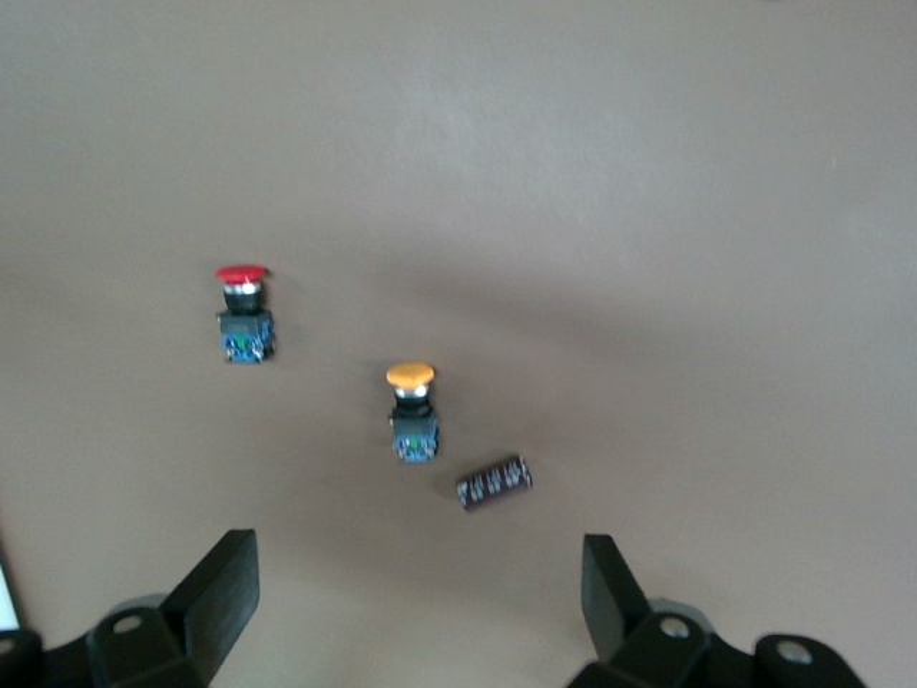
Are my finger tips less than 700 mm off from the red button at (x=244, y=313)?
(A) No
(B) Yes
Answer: B
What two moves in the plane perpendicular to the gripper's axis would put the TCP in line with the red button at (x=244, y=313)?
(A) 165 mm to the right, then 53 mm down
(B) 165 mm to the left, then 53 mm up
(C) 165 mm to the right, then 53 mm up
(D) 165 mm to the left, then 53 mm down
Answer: B
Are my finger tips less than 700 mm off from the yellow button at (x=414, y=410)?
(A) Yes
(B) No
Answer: A
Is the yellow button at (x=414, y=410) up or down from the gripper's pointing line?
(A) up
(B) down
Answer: B
